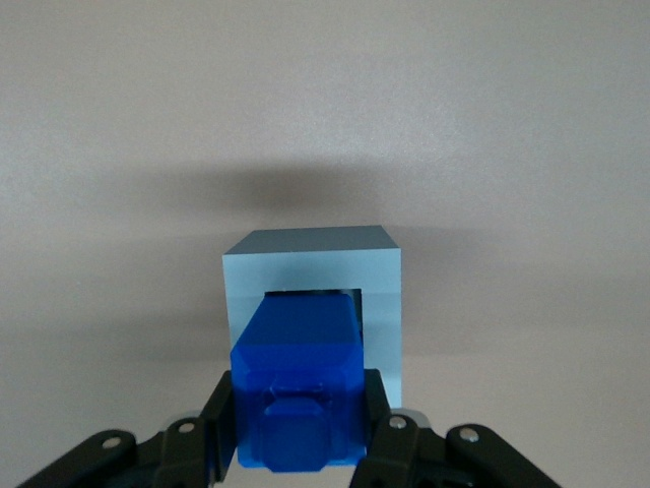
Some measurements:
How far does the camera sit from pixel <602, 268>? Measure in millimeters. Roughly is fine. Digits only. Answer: 280
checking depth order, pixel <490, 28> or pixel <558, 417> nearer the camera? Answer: pixel <490, 28>
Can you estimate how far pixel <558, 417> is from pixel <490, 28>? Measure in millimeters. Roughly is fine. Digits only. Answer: 288
